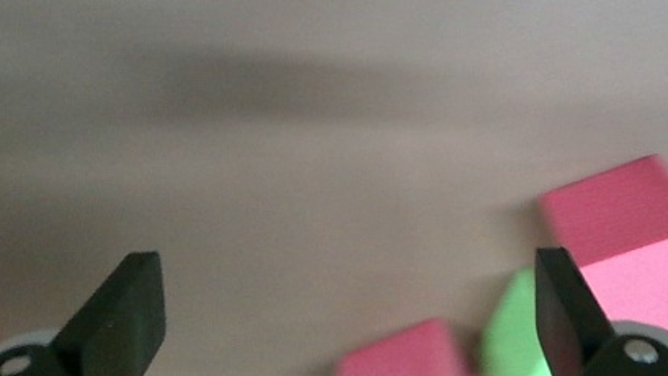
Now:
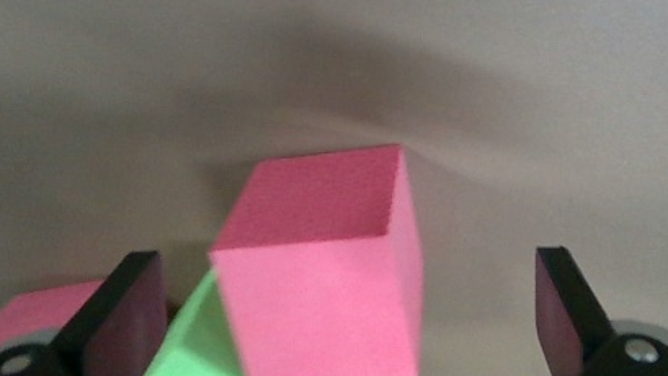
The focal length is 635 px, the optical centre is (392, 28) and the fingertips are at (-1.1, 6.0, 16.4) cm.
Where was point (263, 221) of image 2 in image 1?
[597, 239]
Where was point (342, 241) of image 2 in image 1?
out of view
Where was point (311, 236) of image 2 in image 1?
[646, 240]
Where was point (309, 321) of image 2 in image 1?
[654, 307]
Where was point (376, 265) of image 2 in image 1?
out of view
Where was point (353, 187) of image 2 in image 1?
[645, 196]
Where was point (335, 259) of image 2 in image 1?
out of view
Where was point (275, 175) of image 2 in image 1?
[569, 203]
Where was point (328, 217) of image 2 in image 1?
[647, 223]
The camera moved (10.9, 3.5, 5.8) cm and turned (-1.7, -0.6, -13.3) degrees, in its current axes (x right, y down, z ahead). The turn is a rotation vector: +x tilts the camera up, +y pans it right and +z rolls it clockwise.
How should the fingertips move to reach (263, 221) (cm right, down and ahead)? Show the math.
Match in image 1: (597, 239)
Lens distortion: small
With the camera's turn undone = (597, 239) rotated by (1.7, 0.6, 13.3) degrees = (551, 261)
Disparity in x = 551 - 263 = 288 px
Pixels from centre = 551 - 392 = 159 px
Depth = (focal length * move right - pixels from centre * move ahead) / disparity = (635 * 10.9 - 159 * 5.8) / 288 = (6921.5 - 922.2) / 288 = 5999.3 / 288 = 20.8 cm
Right of the camera = (x - centre x) * depth / focal length = (263 - 392) * 20.8 / 635 = -4.2 cm
Down from the camera = (y - centre y) * depth / focal length = (221 - 28) * 20.8 / 635 = 6.3 cm
Offset = (right, down, depth) - fingertips = (-4.2, 6.3, 20.8) - (-1.1, 6.0, 16.4) = (-3.1, 0.3, 4.4) cm
Between the fingers? no
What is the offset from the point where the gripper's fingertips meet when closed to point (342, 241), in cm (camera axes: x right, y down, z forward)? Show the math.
Match in image 1: out of view, so can't triangulate
Depth ~ 19.4 cm
Right of the camera = (x - centre x) * depth / focal length = (342 - 392) * 19.4 / 635 = -1.5 cm
Down from the camera = (y - centre y) * depth / focal length = (241 - 28) * 19.4 / 635 = 6.5 cm
Offset = (right, down, depth) - fingertips = (-1.5, 6.5, 19.4) - (-1.1, 6.0, 16.4) = (-0.4, 0.5, 3.0) cm
Between the fingers? no
